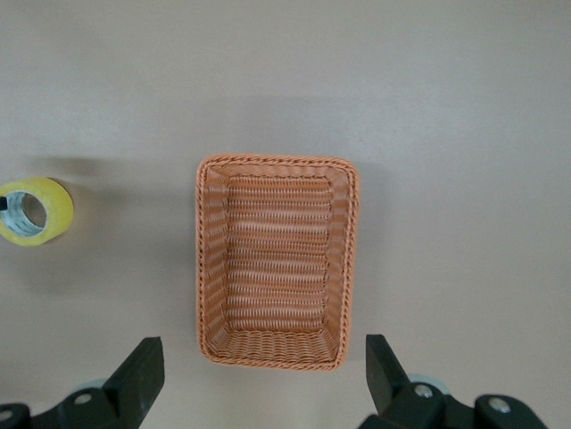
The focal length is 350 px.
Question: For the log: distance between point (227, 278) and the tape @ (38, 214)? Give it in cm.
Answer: Around 36.0 cm.

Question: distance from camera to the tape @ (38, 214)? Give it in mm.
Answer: Its depth is about 612 mm.

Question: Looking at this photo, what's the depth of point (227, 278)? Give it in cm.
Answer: 60.1 cm or so.

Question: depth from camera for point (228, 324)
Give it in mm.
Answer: It's about 614 mm away.

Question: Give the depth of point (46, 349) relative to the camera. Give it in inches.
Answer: Close to 25.8 in.

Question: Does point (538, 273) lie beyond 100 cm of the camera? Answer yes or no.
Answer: no

